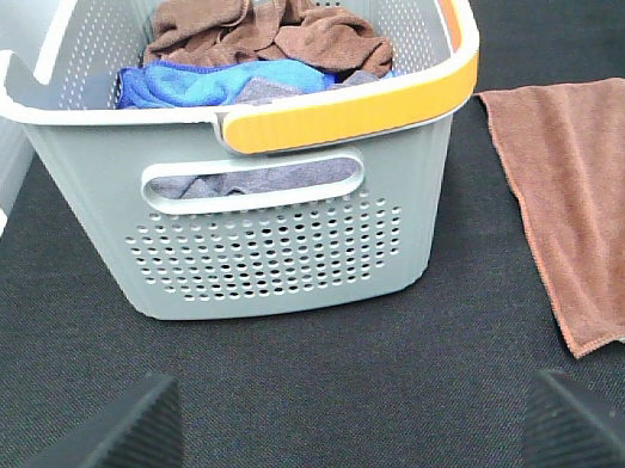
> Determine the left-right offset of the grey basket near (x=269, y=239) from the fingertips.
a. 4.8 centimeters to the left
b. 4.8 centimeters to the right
a. 4.8 centimeters to the left
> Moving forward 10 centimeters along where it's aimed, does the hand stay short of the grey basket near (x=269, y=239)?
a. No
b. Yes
b. Yes
